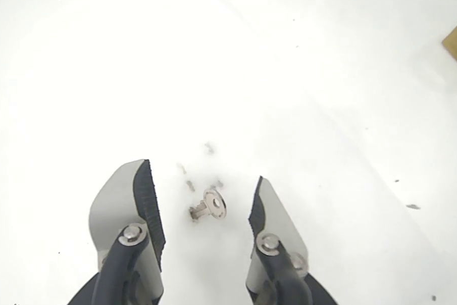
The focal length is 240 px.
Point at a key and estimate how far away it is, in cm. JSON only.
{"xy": [208, 206], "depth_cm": 15.7}
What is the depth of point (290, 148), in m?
0.158
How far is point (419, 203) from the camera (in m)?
0.140
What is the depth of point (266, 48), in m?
0.175
